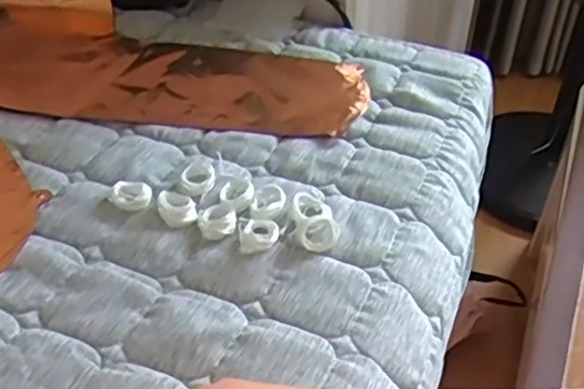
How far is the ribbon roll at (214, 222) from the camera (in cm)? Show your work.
Endpoints: (197, 221), (236, 221)
True size ~ 3.0 cm
Size in pixels = 236 - 197 = 39 px
Focal length ~ 670 px
Distance from the camera = focal length * true size / size in pixels = 670 * 3.0 / 39 = 51.5 cm
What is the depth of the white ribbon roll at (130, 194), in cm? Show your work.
Endpoints: (107, 196), (152, 196)
True size ~ 3.5 cm
Size in pixels = 152 - 107 = 45 px
Distance from the camera = focal length * true size / size in pixels = 670 * 3.5 / 45 = 52.1 cm
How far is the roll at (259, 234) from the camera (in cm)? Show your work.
Endpoints: (238, 236), (279, 236)
True size ~ 2.9 cm
Size in pixels = 279 - 238 = 41 px
Distance from the camera = focal length * true size / size in pixels = 670 * 2.9 / 41 = 47.4 cm
